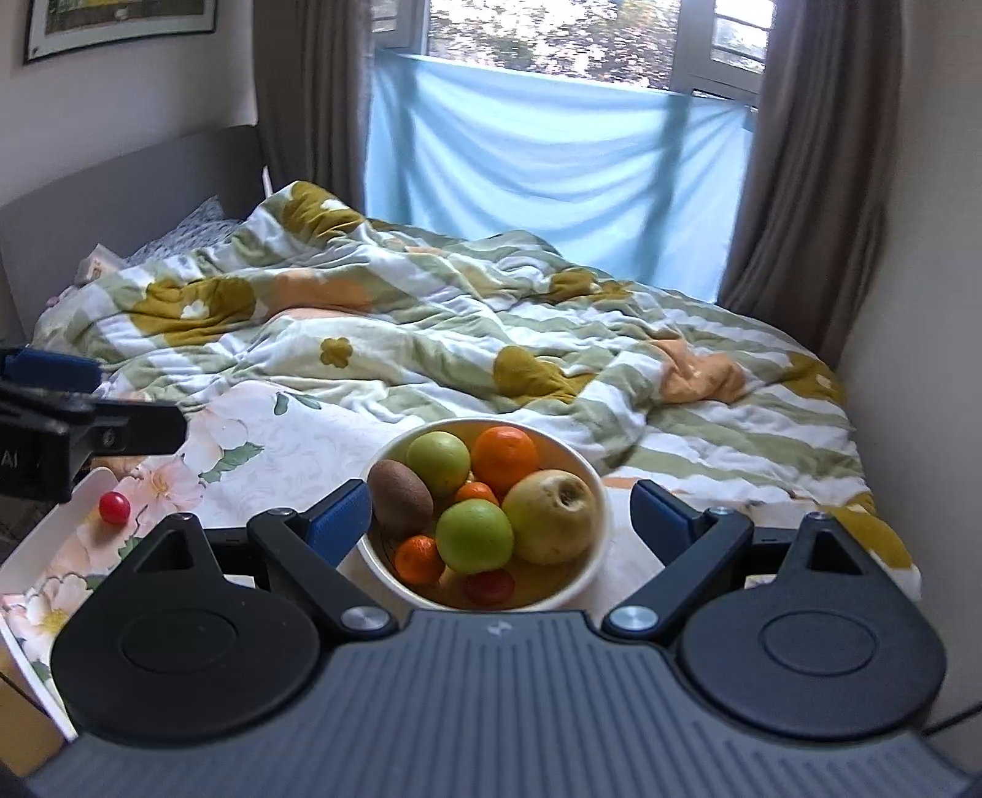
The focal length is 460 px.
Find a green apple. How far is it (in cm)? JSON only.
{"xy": [475, 541], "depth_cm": 27.9}
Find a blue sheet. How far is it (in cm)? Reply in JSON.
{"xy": [629, 178], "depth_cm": 133.1}
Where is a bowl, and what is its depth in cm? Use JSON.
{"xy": [540, 585], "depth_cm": 30.2}
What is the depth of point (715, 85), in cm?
107.8
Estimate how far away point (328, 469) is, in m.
0.389
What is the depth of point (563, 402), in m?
0.720
